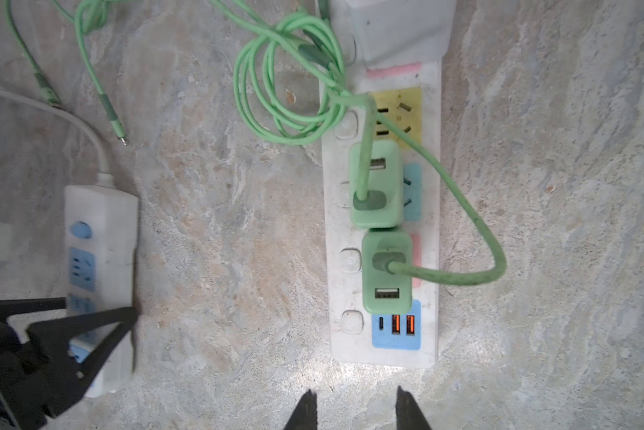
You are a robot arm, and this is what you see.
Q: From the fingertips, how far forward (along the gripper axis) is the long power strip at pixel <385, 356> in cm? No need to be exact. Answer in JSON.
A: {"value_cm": 8}
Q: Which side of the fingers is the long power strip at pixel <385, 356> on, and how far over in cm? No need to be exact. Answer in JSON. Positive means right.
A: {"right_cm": 2}
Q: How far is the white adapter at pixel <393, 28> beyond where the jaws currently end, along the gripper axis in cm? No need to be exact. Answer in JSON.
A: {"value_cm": 11}
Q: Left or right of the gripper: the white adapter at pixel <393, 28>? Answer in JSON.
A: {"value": "right"}
